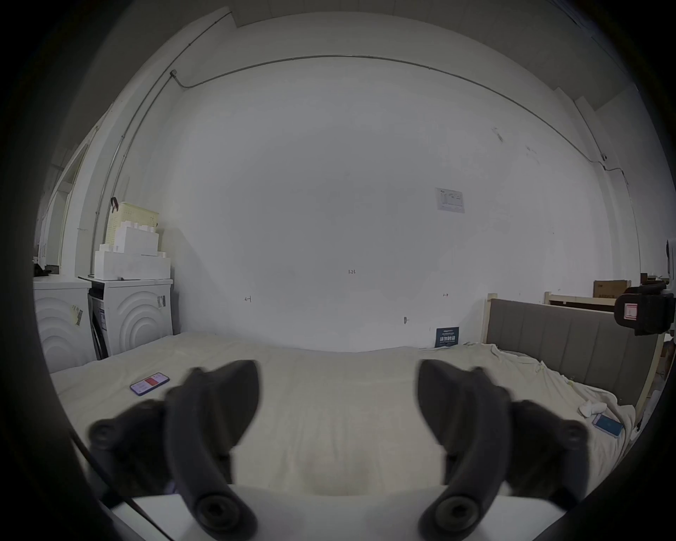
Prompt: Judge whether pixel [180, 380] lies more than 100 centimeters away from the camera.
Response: No

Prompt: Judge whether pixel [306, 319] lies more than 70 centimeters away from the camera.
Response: Yes

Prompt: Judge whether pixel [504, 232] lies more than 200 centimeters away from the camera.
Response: No

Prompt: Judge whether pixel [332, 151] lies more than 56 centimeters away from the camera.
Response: Yes

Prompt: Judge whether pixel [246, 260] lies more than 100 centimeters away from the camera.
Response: Yes

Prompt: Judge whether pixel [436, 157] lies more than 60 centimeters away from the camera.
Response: Yes

